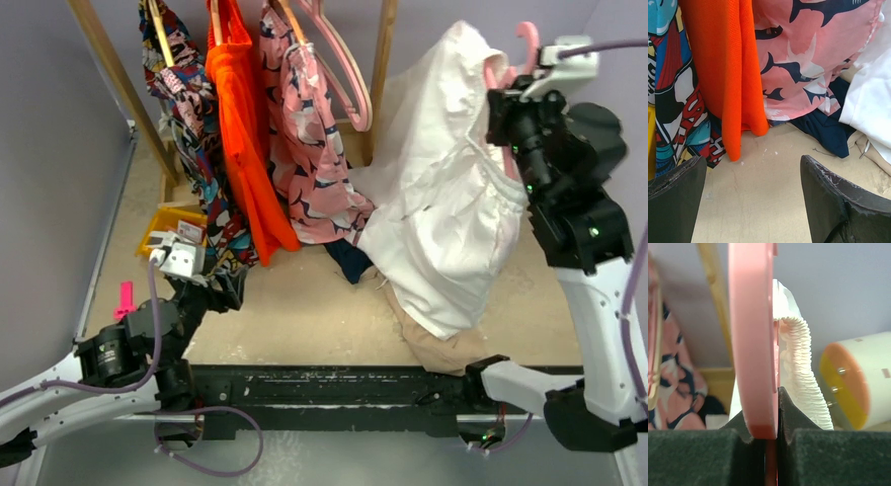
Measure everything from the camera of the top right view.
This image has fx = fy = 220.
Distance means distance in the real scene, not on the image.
[INFO] distance from the point at 775,184 to the point at 757,14: 12.1 inches
[INFO] nearest to cam (the point at 753,167|the point at 706,165): The point at 706,165
[INFO] the point at 808,69 depth from viewpoint: 13.2 inches
[INFO] the point at 775,184 depth estimate: 15.7 inches
